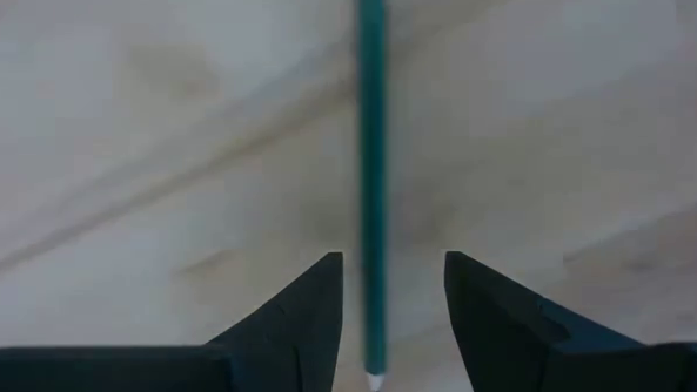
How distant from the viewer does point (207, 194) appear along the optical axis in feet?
0.396

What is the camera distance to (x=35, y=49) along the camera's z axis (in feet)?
0.367

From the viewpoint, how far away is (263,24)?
0.104 meters

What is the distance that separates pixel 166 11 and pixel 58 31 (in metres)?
0.033

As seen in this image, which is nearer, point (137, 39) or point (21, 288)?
point (137, 39)

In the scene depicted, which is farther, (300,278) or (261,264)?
(261,264)

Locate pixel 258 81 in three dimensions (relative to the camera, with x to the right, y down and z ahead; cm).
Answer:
(-2.6, -3.2, 10.9)

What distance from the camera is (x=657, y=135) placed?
10.2 centimetres

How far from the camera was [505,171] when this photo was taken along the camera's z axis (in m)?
0.109

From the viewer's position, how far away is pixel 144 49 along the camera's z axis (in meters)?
0.109

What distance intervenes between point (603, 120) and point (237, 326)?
10.6 cm

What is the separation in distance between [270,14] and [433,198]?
0.069 m

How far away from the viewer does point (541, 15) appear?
0.096m

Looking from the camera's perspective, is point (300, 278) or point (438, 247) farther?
point (438, 247)

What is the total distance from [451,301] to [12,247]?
0.489 feet

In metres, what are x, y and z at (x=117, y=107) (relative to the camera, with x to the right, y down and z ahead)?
(-0.069, -0.027, 0.115)

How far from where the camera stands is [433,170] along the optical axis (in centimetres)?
11.1
